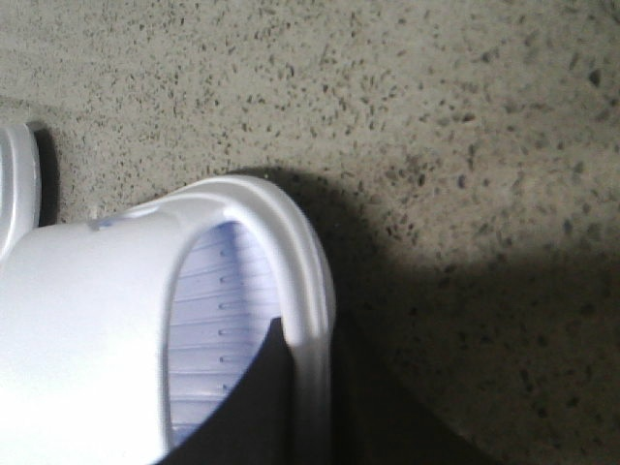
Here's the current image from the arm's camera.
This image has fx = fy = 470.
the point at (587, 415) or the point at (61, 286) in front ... point at (587, 415)
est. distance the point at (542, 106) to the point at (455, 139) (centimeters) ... 2.0
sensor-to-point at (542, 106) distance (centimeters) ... 10.2
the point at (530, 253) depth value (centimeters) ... 10.4
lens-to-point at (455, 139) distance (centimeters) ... 11.4
